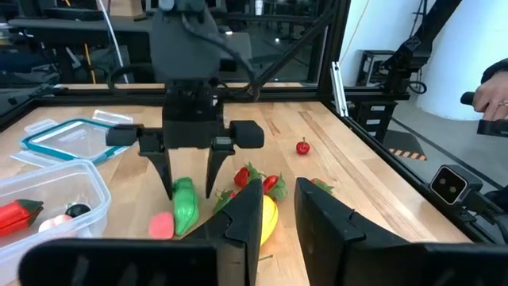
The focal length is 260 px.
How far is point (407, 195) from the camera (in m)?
0.395
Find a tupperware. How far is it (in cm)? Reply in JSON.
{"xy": [64, 183], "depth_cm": 32.9}
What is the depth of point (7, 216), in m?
0.280
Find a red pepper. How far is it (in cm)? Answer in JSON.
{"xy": [20, 213], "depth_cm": 28.5}
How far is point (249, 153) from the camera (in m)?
0.473
